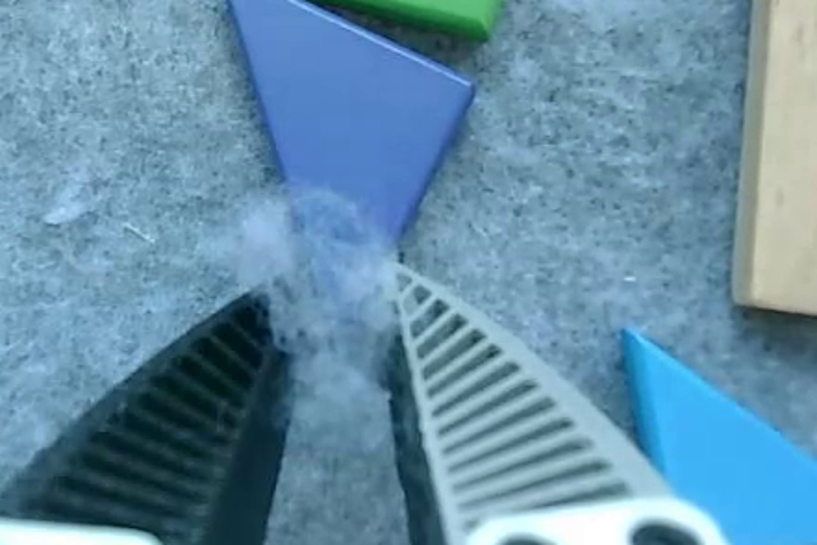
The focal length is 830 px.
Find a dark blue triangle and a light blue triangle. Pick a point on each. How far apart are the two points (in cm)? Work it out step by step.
Dark blue triangle: pixel (351, 101), depth ≈ 13.1 cm
Light blue triangle: pixel (740, 453), depth ≈ 11.7 cm
Gap in the image plane ≈ 7.4 cm
Depth gap = 13.1 - 11.7 = 1.4 cm
Straight-line distance = √(gap in the image plane² + depth gap²) = √(7.4² + 1.4²) = 7.5 cm
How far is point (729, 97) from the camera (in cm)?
13.4
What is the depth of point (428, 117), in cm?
12.9
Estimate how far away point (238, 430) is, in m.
0.096
